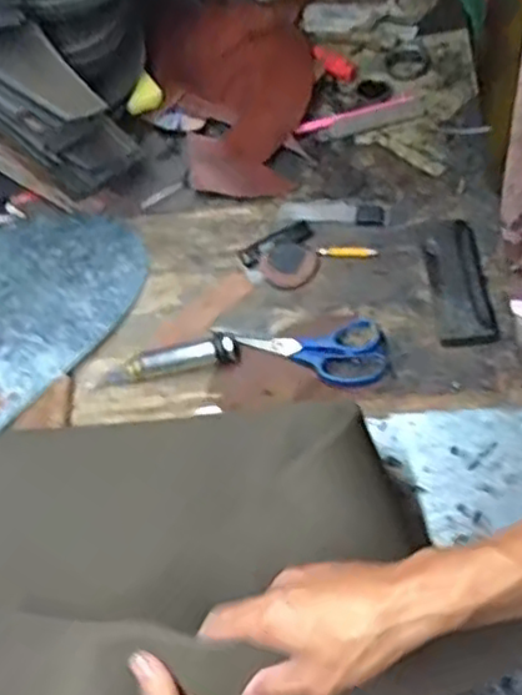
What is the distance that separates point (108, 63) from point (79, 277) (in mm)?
244

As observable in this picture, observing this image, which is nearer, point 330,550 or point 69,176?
point 330,550

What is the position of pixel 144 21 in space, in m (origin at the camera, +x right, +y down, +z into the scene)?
(-0.123, -0.362, 0.931)

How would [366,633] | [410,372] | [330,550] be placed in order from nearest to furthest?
[366,633] < [330,550] < [410,372]

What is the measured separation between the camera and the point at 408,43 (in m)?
0.966

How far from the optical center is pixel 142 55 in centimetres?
93.3

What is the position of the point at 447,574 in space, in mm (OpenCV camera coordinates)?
(100, 123, 385)

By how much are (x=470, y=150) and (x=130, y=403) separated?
0.471 metres

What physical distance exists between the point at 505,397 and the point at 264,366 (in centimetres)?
23.0

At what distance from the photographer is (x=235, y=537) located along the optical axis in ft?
1.783

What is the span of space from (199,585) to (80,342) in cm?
32.3

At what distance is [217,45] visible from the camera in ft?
3.127

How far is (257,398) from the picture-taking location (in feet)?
2.319

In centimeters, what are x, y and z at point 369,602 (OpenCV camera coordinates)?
(5.8, 13.9, 39.1)

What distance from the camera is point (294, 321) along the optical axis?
0.762 m

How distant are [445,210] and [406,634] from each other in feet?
1.740

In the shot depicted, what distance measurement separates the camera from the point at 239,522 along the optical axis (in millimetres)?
550

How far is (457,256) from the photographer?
2.467 feet

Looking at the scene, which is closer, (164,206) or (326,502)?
(326,502)

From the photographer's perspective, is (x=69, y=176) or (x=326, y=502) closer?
(x=326, y=502)

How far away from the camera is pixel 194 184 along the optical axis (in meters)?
0.902

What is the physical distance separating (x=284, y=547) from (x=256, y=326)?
0.300 meters

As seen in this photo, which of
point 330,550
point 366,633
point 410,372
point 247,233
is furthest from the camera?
point 247,233
